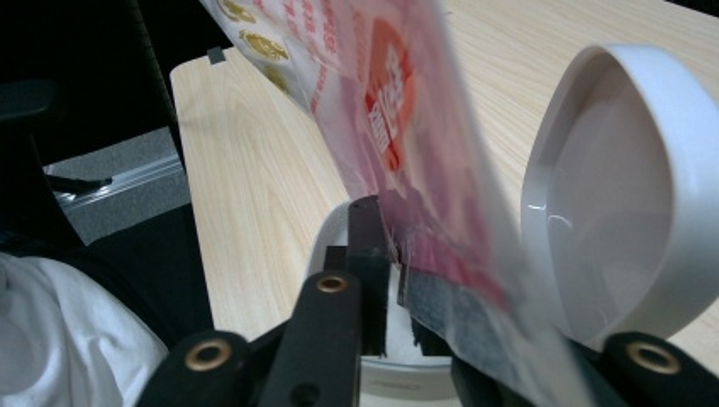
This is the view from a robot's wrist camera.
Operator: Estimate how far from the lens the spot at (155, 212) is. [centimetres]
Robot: 119.1 cm
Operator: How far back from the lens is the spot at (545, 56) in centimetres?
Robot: 40.6 cm
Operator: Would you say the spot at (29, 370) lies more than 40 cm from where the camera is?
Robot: no
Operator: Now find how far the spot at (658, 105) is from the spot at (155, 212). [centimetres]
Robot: 133.3 cm
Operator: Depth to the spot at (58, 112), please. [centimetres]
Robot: 38.4 cm
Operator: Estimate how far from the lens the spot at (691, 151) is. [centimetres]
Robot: 6.3 cm
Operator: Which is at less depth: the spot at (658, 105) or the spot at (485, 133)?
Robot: the spot at (658, 105)
